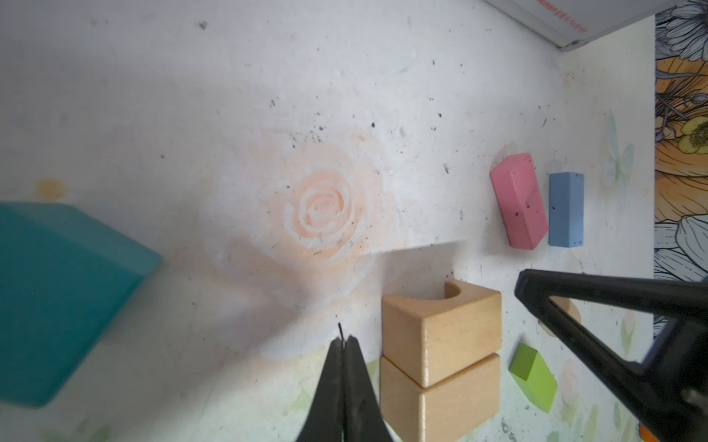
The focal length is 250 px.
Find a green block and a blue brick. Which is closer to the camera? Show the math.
Green block: pixel (533, 376), depth ≈ 18.6 cm
Blue brick: pixel (566, 209), depth ≈ 21.1 cm
Depths: 18.6 < 21.1
Answer: green block
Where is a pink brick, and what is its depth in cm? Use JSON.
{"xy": [520, 200], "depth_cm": 17.0}
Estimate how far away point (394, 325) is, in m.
0.12
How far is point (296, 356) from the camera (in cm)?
11.0
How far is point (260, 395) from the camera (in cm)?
10.3
